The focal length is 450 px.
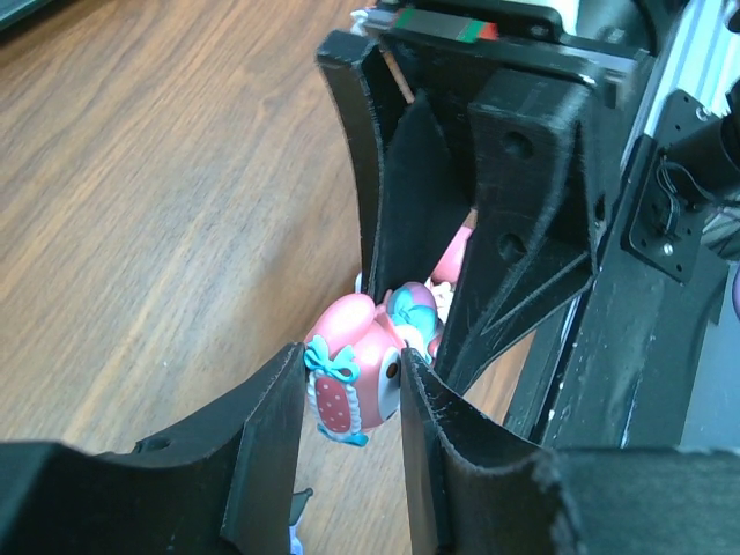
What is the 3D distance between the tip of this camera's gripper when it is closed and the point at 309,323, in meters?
0.14

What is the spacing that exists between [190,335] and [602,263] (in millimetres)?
317

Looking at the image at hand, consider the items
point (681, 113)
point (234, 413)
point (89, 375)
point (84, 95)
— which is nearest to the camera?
point (234, 413)

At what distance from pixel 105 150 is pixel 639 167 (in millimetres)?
421

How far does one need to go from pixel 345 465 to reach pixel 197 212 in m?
0.18

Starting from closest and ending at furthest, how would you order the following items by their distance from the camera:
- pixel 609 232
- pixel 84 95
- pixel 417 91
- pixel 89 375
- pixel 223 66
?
pixel 417 91 → pixel 89 375 → pixel 84 95 → pixel 223 66 → pixel 609 232

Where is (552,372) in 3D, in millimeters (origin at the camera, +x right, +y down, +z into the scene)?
(130, 68, 335)

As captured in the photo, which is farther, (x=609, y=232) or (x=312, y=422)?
(x=609, y=232)

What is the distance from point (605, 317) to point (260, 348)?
0.27m

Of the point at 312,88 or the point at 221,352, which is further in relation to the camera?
the point at 312,88

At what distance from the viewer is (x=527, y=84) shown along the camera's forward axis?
9.6 cm

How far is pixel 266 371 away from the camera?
11.4cm

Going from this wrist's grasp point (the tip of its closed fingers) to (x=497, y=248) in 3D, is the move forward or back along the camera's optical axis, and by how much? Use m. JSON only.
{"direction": "back", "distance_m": 0.020}

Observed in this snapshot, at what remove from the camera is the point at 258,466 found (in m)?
0.08

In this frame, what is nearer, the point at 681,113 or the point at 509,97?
the point at 509,97

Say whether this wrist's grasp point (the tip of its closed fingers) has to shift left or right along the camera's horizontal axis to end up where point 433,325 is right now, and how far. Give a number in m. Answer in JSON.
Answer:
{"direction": "right", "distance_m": 0.028}

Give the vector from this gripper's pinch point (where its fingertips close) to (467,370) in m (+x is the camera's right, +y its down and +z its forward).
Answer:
(0.041, 0.008, 0.015)

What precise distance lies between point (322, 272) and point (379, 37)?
0.618 feet

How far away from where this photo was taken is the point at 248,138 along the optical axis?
0.31 metres

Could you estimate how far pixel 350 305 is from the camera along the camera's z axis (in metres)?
0.14

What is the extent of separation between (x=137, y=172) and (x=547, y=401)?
0.32 m

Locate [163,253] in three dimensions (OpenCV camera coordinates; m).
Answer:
(-0.130, -0.017, 0.272)

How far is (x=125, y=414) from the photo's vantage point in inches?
9.67

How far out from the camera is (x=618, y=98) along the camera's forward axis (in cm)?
9.7

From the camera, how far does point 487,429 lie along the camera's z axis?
3.17 inches

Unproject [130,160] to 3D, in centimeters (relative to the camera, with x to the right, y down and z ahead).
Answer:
(-15.4, -7.5, 27.9)

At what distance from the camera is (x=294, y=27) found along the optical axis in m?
0.34
